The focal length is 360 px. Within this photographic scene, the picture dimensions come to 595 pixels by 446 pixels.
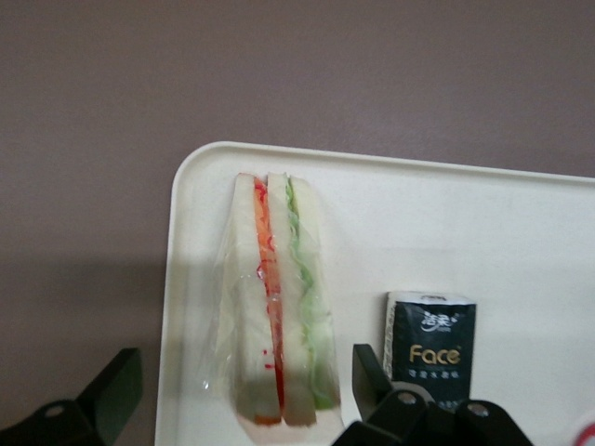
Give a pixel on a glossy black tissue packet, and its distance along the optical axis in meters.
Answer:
(429, 349), 0.247 meters

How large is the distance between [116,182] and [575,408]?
373 millimetres

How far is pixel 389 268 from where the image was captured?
0.259m

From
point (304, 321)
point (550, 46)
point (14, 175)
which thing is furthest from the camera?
point (550, 46)

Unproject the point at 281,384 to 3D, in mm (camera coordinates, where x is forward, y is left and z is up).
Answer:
(158, 8, -69)

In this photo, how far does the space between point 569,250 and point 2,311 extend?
405mm

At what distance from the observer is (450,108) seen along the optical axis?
0.852ft

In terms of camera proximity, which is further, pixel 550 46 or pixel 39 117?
pixel 550 46

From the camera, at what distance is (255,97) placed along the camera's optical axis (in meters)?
0.250

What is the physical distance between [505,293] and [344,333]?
0.124 meters

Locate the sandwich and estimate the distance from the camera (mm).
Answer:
(279, 315), 176 mm

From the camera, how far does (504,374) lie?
26.8 centimetres

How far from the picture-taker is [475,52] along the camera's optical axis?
0.852 feet

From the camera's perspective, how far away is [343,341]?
0.848 feet

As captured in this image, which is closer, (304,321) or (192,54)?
(304,321)

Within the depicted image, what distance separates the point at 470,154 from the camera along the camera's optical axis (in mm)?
262

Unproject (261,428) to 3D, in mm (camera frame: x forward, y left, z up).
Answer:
(150, 16, -84)

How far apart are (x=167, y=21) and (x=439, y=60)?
19.2 cm

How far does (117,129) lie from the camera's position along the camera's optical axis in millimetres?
244
